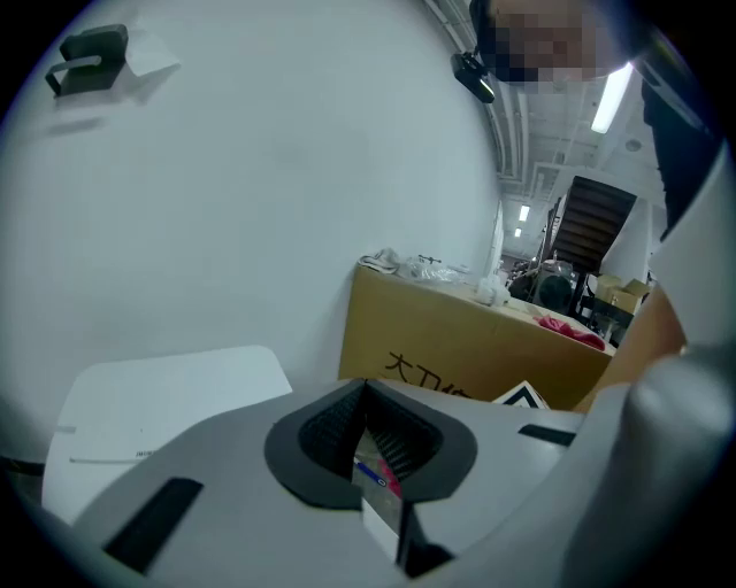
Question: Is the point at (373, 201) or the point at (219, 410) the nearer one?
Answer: point at (219, 410)

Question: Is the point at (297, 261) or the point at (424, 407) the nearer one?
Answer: point at (424, 407)

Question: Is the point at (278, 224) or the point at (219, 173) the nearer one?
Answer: point at (219, 173)

